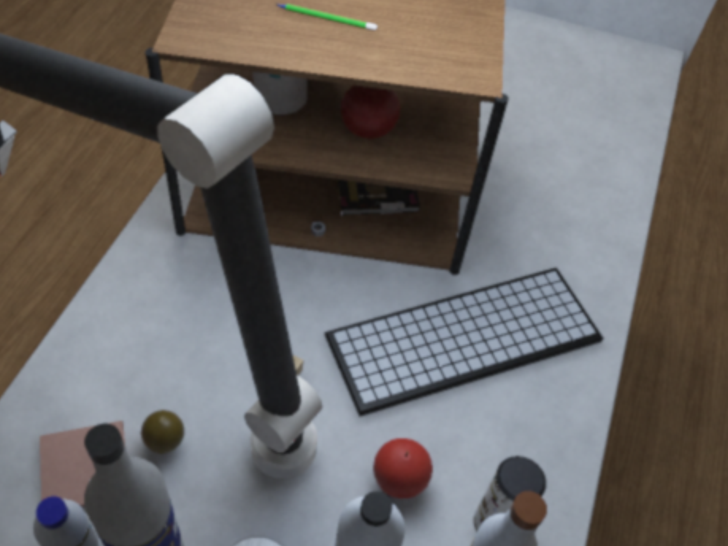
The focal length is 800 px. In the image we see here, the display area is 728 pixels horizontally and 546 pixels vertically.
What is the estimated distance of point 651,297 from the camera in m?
2.216

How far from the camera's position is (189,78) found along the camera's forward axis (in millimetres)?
2632

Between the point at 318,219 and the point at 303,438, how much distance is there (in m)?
0.374

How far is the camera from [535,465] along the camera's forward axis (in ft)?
2.789

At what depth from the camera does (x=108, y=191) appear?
90.66 inches

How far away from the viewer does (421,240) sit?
1.195m

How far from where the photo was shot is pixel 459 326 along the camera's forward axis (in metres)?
1.096

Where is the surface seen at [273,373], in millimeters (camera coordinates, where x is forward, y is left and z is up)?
(816, 93, -103)

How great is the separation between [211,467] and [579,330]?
524mm

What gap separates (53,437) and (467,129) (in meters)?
0.674

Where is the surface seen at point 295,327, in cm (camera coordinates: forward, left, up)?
(109.4, 9.3, -7.5)

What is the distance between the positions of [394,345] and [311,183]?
32.1 centimetres

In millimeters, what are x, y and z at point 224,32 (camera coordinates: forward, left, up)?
(963, 167, 287)

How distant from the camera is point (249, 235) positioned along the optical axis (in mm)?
681

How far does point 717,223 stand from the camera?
2.408m

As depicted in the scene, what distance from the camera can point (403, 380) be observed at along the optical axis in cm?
103.7
